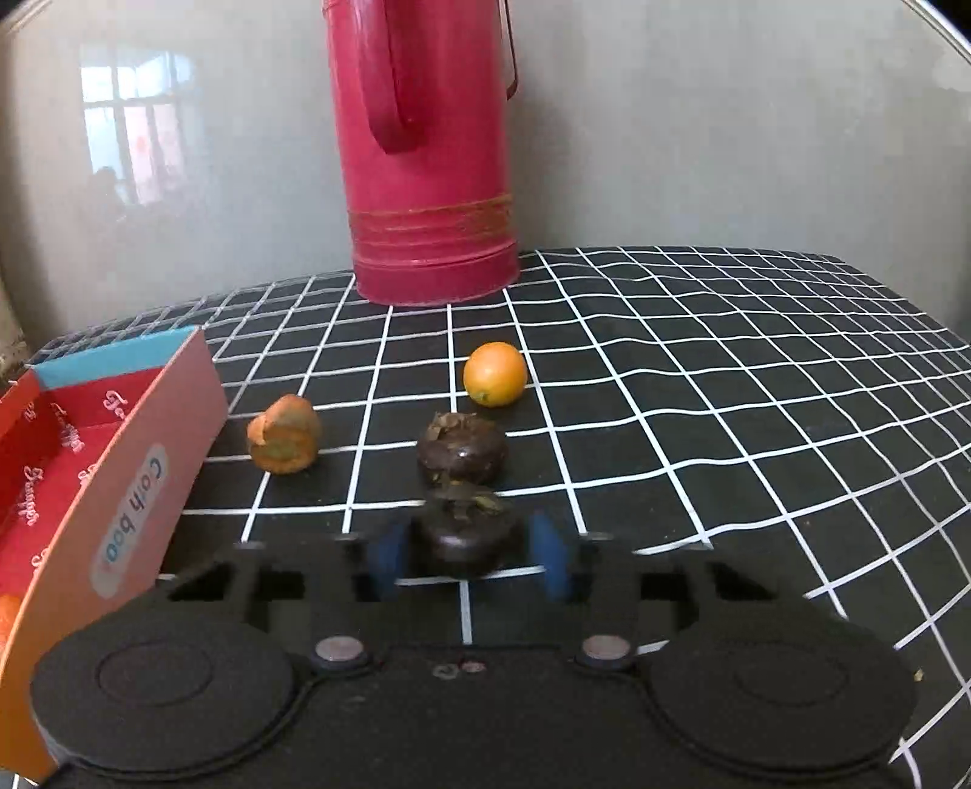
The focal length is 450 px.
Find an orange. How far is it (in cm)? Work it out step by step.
Location: (495, 374)
Edge pixels: (491, 341), (498, 408)
Apparent size = sqrt((498 - 491)^2 + (408 - 341)^2) = 67 px
Physical size ≈ 3.3 cm
Distance = focal length * physical size / apparent size = 450 * 3.3 / 67 = 22.2 cm
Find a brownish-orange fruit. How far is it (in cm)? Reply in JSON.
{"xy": [284, 442], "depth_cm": 18.4}
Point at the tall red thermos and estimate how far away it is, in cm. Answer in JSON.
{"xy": [425, 152], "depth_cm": 28.0}
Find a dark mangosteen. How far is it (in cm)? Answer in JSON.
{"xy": [462, 538], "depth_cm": 13.4}
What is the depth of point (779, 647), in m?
0.051
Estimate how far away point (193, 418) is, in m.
0.198
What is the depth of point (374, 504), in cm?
18.2
